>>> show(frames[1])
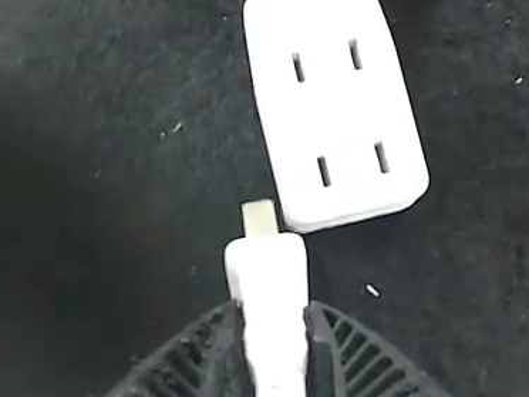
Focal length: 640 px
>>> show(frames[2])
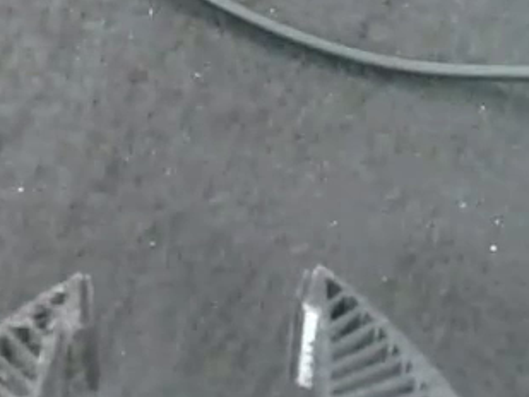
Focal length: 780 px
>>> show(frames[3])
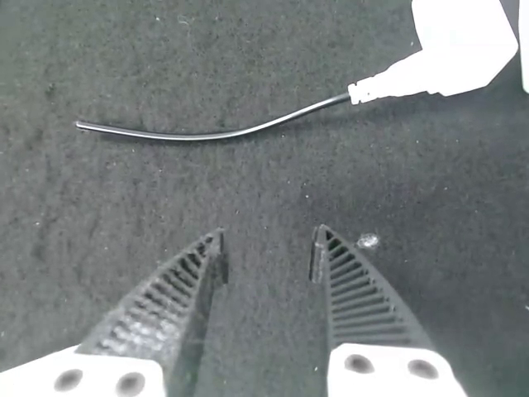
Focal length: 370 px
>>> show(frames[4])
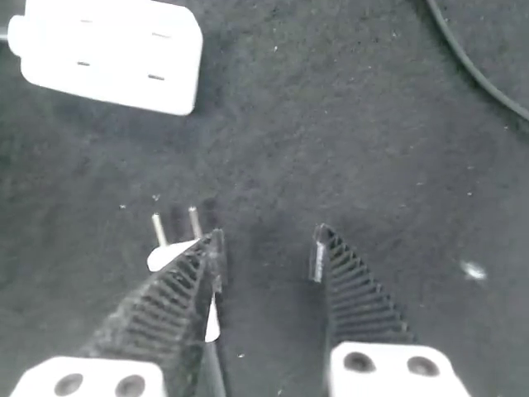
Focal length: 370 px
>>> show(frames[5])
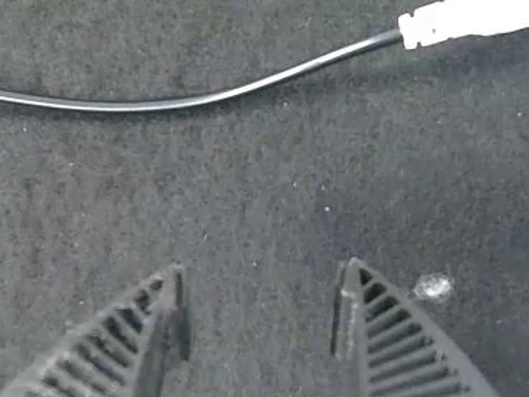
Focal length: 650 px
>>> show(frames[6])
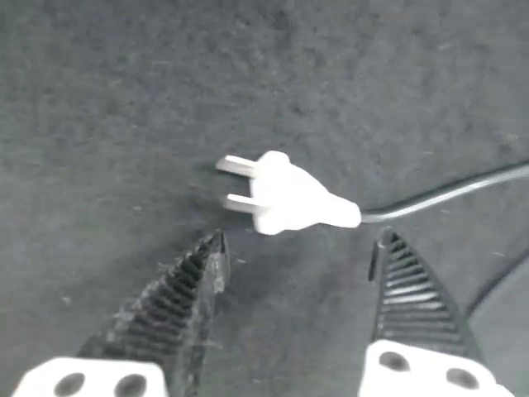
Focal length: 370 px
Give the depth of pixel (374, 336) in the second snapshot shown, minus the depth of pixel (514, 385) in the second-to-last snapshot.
-1.3 in
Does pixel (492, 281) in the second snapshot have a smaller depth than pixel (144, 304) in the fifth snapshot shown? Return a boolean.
false
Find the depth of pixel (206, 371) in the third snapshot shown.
approximately 6.3 in
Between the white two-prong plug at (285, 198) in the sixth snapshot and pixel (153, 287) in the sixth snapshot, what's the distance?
approximately 1.9 in
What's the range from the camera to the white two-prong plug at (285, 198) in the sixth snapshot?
approximately 4.8 in
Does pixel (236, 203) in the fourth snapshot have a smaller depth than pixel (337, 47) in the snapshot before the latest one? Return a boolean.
true
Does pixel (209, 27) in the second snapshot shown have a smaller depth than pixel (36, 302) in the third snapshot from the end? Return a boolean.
false
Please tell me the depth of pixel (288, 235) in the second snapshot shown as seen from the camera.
approximately 6.2 in
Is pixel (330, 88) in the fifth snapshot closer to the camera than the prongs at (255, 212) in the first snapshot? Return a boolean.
false
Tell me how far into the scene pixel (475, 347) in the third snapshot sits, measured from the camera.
approximately 5.7 in
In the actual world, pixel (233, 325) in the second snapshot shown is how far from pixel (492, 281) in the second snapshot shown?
approximately 2.0 in
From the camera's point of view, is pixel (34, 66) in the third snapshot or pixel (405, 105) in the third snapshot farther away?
pixel (34, 66) in the third snapshot
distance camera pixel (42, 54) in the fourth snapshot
approximately 4.4 in
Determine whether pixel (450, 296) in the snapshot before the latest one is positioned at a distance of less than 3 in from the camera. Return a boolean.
false
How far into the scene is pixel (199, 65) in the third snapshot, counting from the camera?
approximately 7.2 in
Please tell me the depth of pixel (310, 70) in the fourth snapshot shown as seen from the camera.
approximately 5.4 in
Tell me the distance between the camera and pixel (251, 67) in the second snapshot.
approximately 6.6 in
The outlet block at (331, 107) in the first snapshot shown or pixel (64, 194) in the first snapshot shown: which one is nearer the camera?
the outlet block at (331, 107) in the first snapshot shown
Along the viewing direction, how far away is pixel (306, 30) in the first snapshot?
approximately 5.3 in
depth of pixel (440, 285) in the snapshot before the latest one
approximately 6.2 in
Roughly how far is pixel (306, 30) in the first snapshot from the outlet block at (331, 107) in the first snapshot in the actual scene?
approximately 0.7 in
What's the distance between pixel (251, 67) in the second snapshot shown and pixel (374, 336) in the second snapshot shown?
approximately 2.8 in
